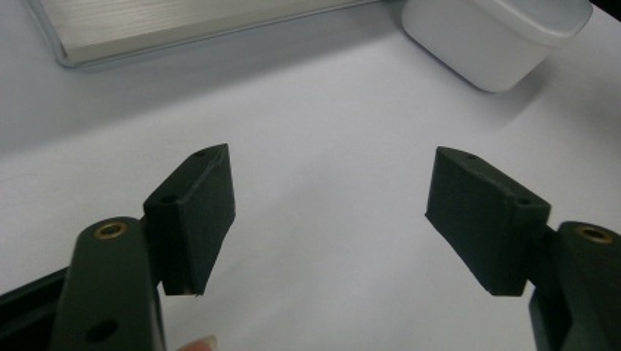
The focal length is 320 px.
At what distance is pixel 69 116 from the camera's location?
6.42 inches

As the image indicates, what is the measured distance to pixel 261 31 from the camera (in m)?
0.24

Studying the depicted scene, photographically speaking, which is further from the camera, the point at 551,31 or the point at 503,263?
the point at 551,31

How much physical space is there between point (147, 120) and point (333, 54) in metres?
0.14

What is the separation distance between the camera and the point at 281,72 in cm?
22.1

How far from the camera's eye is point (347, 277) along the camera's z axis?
0.516 ft

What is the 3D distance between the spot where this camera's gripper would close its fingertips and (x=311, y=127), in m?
0.10

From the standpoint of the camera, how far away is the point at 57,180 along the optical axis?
14.5 cm

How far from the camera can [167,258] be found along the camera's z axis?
76 millimetres

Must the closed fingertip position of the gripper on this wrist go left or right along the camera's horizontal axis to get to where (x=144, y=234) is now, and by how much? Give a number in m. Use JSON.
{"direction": "left", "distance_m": 0.043}

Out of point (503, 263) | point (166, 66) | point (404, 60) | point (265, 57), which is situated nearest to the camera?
point (503, 263)

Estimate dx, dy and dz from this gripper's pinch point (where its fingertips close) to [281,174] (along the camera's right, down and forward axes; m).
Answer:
(-0.021, 0.004, 0.070)

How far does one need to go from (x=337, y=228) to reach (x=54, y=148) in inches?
5.71

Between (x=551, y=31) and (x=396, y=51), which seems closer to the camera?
(x=551, y=31)

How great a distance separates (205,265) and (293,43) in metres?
0.20

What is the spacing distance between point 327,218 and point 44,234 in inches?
4.99

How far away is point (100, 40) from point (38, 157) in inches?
2.90

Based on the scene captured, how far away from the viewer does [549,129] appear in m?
0.27

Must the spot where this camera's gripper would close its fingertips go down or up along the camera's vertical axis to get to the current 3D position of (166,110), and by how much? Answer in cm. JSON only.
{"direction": "up", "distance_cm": 3.3}

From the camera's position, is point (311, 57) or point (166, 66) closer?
point (166, 66)

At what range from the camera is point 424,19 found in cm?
26.3

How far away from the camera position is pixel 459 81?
0.27 metres

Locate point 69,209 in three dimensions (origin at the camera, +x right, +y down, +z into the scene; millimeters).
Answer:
(-107, 15, 140)

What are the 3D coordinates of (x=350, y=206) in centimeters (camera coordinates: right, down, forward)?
(2.2, 1.8, 17.9)

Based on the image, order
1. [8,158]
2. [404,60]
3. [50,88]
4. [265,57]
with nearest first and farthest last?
1. [8,158]
2. [50,88]
3. [265,57]
4. [404,60]

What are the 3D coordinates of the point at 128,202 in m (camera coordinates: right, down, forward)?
(-0.085, 0.013, 0.148)

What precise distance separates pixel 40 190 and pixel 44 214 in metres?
0.01
